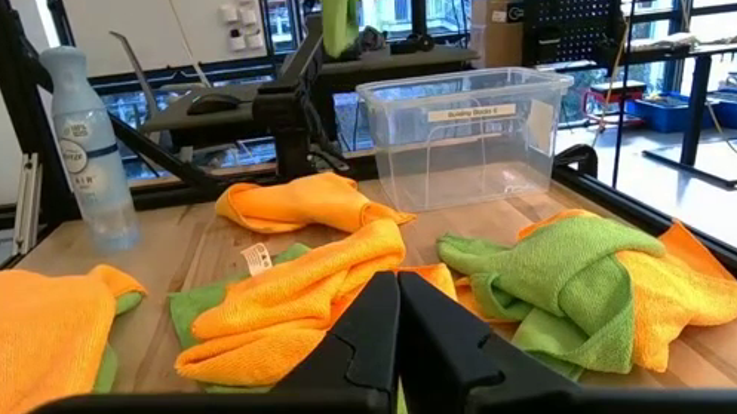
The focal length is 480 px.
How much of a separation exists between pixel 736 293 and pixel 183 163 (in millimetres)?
679

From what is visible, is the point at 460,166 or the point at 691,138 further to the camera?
the point at 691,138

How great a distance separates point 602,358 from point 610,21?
8.128ft

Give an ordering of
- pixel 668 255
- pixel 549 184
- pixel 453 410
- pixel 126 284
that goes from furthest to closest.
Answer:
pixel 549 184 > pixel 126 284 > pixel 668 255 > pixel 453 410

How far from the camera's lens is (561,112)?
61.4cm

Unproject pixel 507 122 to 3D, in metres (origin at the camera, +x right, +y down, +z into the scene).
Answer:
(0.171, -0.104, 0.600)

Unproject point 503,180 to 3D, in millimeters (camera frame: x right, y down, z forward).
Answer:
(176, -35, 637)

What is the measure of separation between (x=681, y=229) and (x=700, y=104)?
3.25 m

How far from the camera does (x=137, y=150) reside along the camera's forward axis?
2.310 ft

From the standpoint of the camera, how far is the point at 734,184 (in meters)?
2.86

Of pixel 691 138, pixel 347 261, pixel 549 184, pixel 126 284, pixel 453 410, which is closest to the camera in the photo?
pixel 453 410

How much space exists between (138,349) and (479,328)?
0.40 m

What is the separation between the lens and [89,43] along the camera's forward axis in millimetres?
3020

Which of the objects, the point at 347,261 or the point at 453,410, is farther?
the point at 347,261

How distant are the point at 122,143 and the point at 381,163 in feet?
1.36

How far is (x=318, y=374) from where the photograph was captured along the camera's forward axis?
6.2cm

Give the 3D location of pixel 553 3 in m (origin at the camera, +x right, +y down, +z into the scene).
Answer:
(0.859, -0.943, 2.255)

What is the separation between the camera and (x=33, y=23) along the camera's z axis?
8.999 ft

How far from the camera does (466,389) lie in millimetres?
61

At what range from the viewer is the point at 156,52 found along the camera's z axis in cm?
310.8

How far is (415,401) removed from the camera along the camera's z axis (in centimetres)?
8.6

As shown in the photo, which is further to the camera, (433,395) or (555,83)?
(555,83)

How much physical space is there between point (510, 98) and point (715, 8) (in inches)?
193.90
